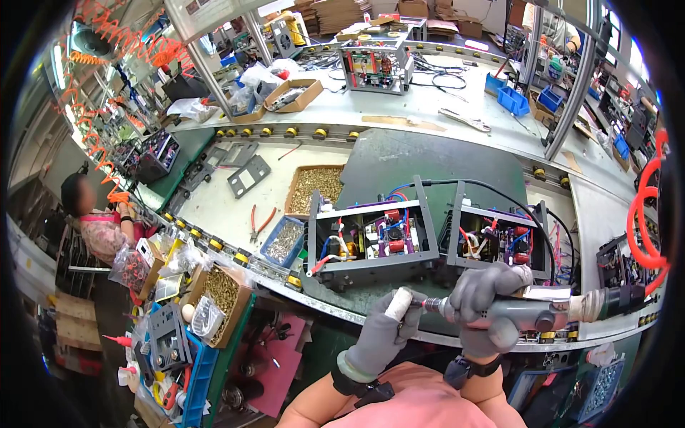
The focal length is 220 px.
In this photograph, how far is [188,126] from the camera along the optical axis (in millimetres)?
1192

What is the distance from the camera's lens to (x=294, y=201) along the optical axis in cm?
72.8

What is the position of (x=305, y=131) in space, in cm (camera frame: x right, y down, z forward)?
(-15.4, -34.8, 87.1)

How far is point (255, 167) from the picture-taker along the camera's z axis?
0.892 m

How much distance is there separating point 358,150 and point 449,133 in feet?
1.082

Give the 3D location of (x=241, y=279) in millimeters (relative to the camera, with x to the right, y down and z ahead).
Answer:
(-280, 185, 546)

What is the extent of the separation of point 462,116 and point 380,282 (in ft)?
2.221

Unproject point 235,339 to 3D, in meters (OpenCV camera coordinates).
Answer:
(-0.290, 0.345, 0.473)

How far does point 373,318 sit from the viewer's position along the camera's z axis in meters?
0.282

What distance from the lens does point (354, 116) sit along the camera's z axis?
0.812 m

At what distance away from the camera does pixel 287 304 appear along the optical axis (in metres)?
0.773

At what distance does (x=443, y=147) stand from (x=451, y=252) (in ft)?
1.455

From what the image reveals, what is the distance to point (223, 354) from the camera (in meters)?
0.452

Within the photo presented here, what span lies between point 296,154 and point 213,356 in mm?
801

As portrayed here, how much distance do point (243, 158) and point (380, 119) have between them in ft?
2.114

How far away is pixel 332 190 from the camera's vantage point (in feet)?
2.364

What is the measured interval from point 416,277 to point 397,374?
0.235 m

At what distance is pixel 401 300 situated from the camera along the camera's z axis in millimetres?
269
